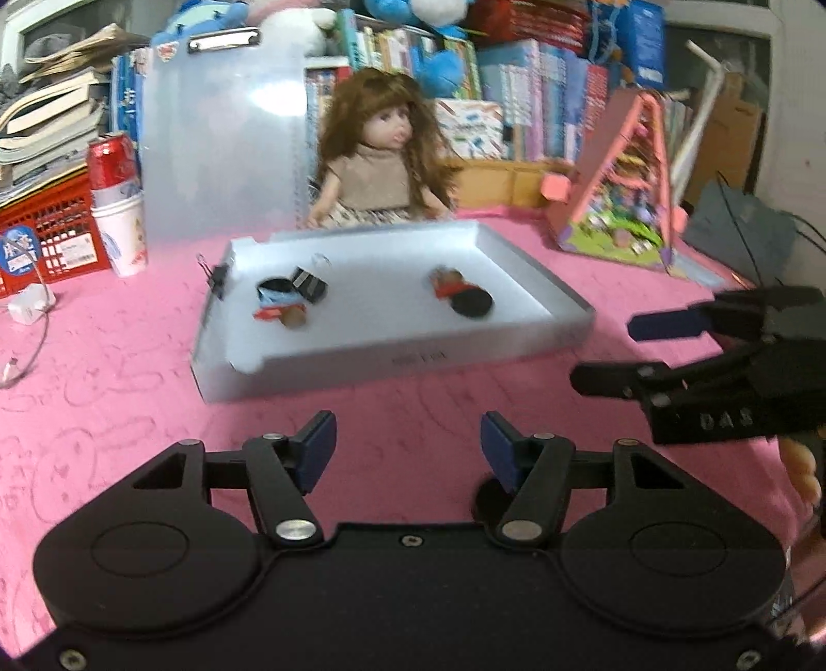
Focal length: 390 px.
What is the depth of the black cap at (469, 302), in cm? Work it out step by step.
Physical size ≈ 3.9 cm
Endpoints: (450, 302), (493, 302)
Size in pixels = 493 - 450 = 43 px
Distance = focal length × physical size / size in pixels = 390 × 3.9 / 43 = 35.4 cm
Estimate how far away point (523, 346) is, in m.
0.280
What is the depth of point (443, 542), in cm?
5.8
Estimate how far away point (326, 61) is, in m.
0.436
